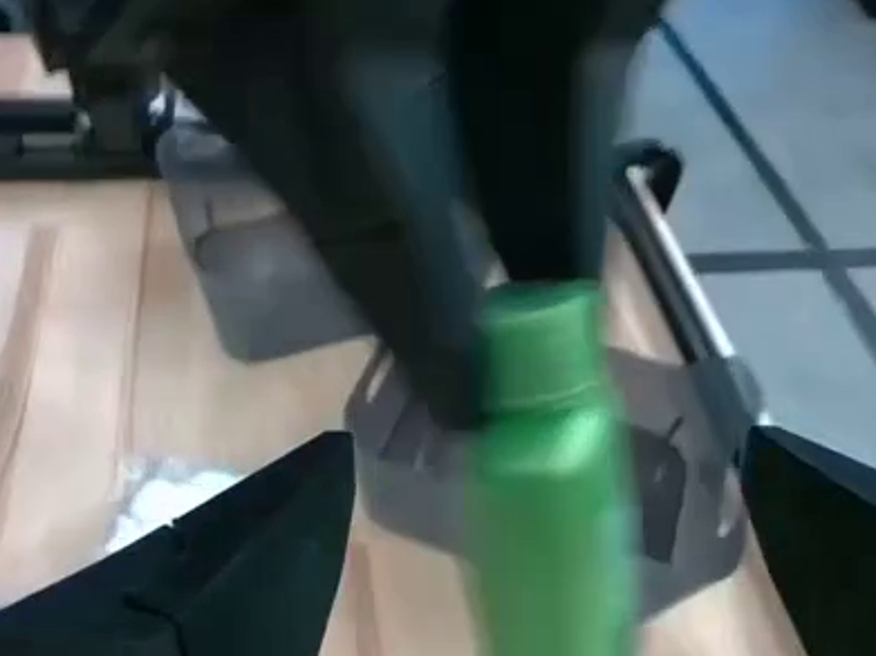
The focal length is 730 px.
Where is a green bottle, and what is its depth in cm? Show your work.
Pixel: (552, 513)
Edge pixels: (469, 522), (630, 515)
Size in the image = sqrt((630 - 469)^2 + (522 - 515)^2) = 161 px
Actual size: about 2.6 cm
Distance from the camera = focal length * actual size / size in the image = 730 * 2.6 / 161 = 11.8 cm
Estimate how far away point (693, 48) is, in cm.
260.9
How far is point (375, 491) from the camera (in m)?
0.371
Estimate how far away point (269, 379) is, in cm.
44.2
